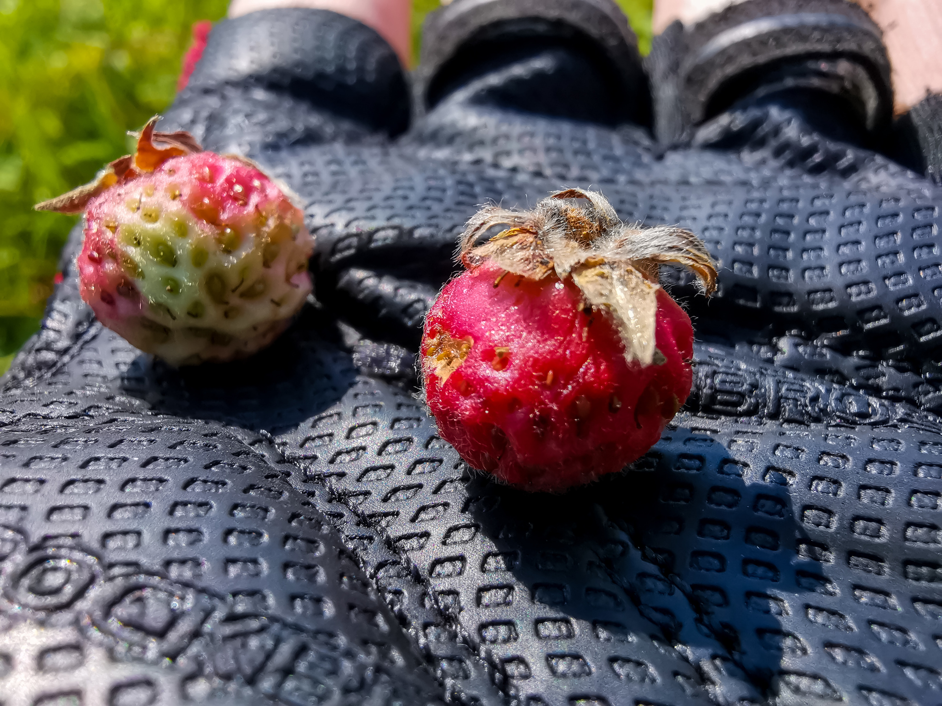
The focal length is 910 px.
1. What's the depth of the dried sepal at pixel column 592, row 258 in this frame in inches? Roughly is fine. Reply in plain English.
The distance between the lens and the dried sepal at pixel column 592, row 258 is 2 in.
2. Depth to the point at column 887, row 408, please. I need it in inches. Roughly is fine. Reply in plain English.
Looking through the camera, the point at column 887, row 408 is about 3 in away.
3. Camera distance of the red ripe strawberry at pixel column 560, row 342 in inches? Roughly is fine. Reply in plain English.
By my estimate, the red ripe strawberry at pixel column 560, row 342 is 2 in from the camera.
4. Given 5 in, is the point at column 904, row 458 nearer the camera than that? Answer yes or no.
yes
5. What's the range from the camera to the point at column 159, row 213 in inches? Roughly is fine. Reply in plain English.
The point at column 159, row 213 is at a depth of 3 in.
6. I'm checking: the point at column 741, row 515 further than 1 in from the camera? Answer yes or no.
yes
